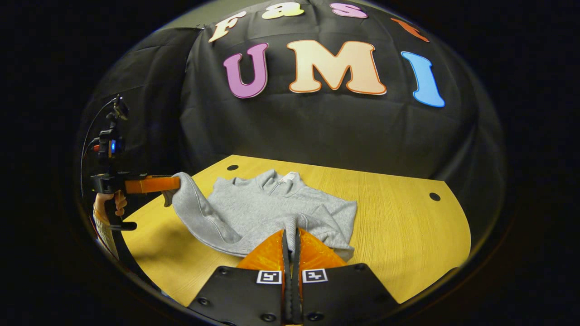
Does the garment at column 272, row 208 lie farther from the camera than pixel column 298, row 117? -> no
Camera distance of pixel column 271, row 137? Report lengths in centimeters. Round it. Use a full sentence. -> Along the camera's viewing axis, pixel column 271, row 137 is 63 cm out.
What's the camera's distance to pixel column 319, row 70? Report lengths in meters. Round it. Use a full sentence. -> The camera is separated from pixel column 319, row 70 by 0.42 m.
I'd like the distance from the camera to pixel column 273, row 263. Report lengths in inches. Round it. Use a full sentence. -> In this image, the depth of pixel column 273, row 263 is roughly 3 in.
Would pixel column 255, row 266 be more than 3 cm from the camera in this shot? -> yes
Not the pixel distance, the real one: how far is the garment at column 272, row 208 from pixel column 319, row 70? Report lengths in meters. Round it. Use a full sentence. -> The garment at column 272, row 208 and pixel column 319, row 70 sit about 0.56 m from each other.
